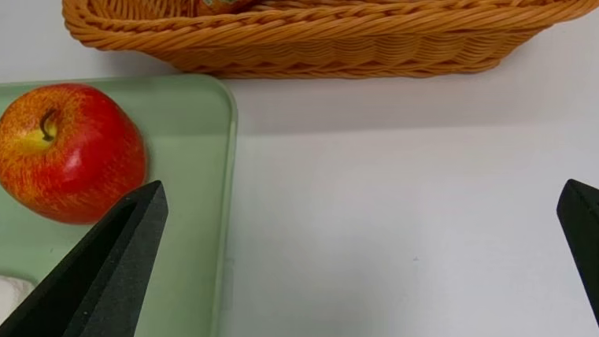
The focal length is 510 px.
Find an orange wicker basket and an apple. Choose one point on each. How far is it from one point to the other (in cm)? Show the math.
Orange wicker basket: pixel (353, 24), depth ≈ 25.3 cm
Apple: pixel (69, 153), depth ≈ 26.5 cm
Difference across the image ≈ 15.9 cm
Depth difference = 26.5 - 25.3 = 1.2 cm
Distance = sqrt(difference across the image^2 + depth difference^2) = sqrt(15.9^2 + 1.2^2) = 15.9 cm
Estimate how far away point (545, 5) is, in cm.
24.6
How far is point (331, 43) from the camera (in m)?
0.290
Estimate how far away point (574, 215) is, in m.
0.110
